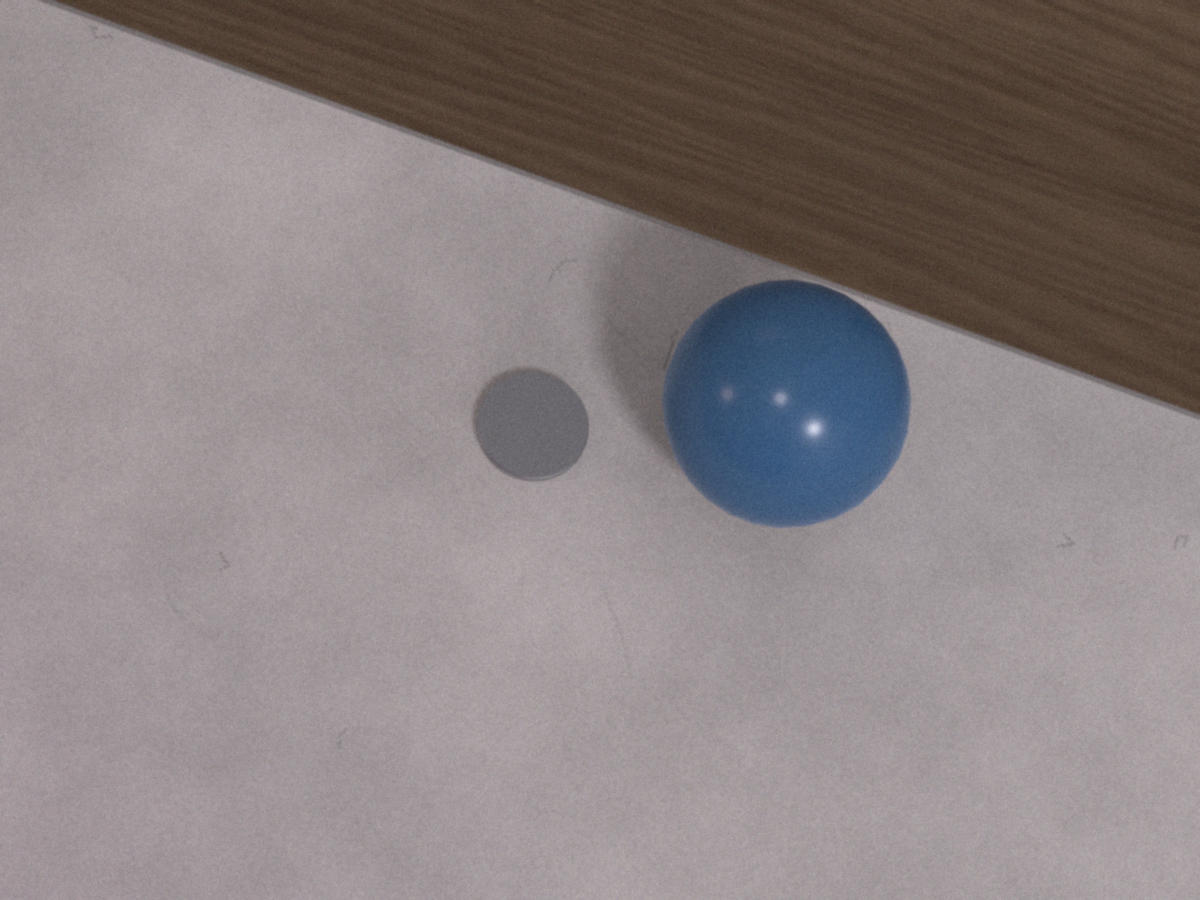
[request] Can you measure the coin located at (532, 426) to the point at (53, 714)?
[reply] 97 mm
[request] What's the z-distance of the coin located at (532, 426) from the camera?
[reply] 453 mm
[request] How far off is the ball located at (786, 403) from the point at (750, 397)?
[reply] 6 mm
[request] what's the real distance the point at (803, 505) to the point at (98, 411)
[reply] 124 mm
[request] i need the depth for the ball located at (786, 403)
[reply] 418 mm
[request] How far does the camera sit from the point at (679, 837)?
[reply] 436 mm
[request] From where this photo was taken, how far away is the point at (803, 505)?
[reply] 427 mm
